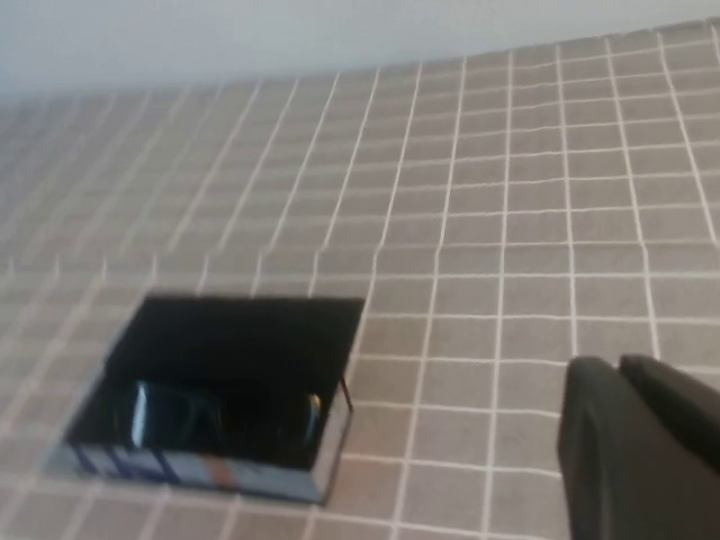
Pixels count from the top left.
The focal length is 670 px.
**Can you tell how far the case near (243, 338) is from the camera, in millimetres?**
443 mm.

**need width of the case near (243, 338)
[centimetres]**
17.0 cm.

